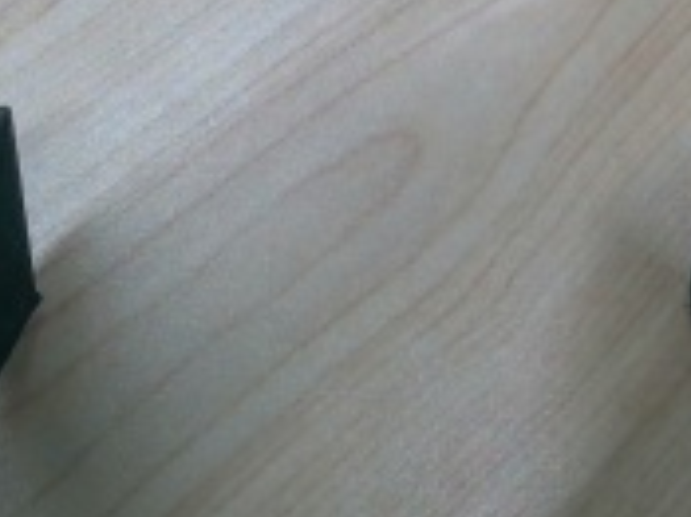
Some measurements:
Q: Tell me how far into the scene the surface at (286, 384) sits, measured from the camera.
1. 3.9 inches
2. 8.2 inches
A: 1. 3.9 inches
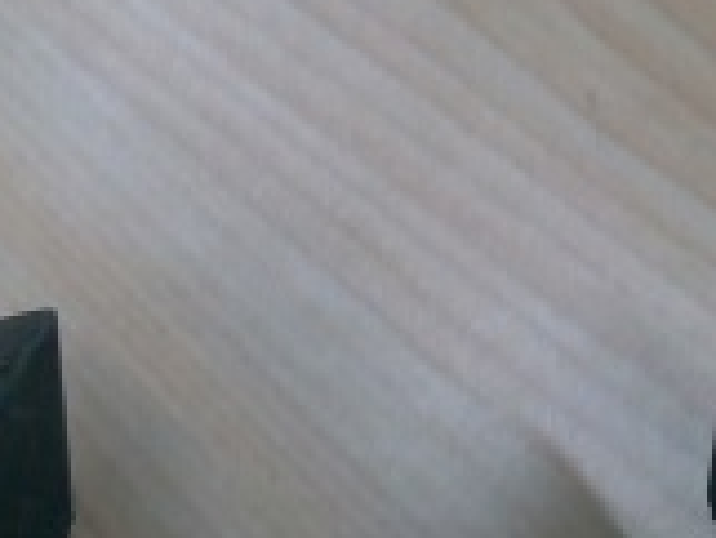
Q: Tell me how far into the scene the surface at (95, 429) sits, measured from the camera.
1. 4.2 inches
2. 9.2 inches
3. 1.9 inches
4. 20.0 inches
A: 1. 4.2 inches
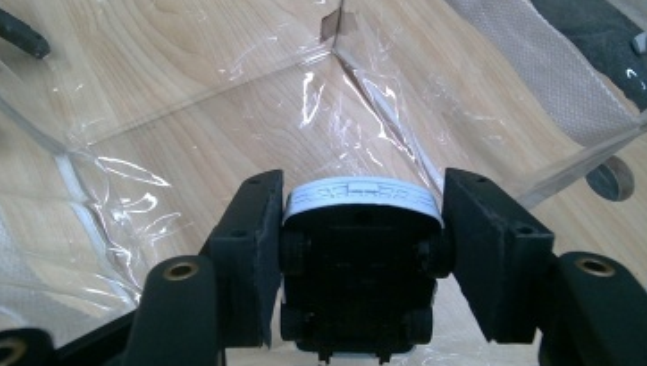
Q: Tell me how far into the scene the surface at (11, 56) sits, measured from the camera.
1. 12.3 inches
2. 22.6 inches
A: 1. 12.3 inches
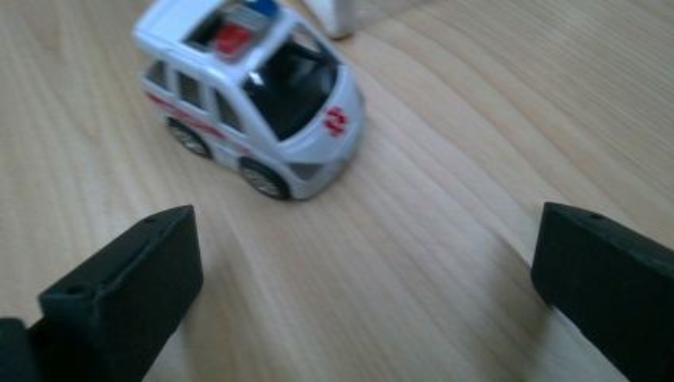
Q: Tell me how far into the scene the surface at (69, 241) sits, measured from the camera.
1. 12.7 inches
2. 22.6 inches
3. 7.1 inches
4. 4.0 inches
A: 4. 4.0 inches
